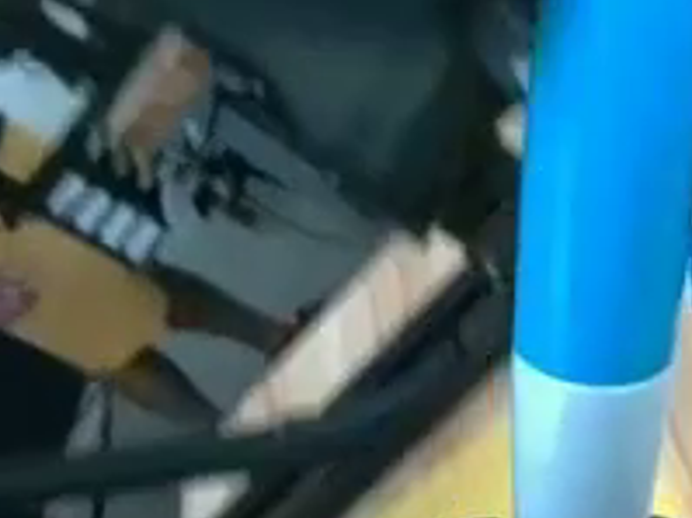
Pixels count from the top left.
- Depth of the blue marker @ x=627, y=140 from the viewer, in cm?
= 7.4
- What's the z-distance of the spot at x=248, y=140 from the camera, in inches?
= 69.8
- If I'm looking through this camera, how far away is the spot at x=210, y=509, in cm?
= 75.4
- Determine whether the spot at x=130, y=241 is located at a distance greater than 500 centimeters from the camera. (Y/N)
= N
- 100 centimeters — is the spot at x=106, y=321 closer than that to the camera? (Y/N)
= N
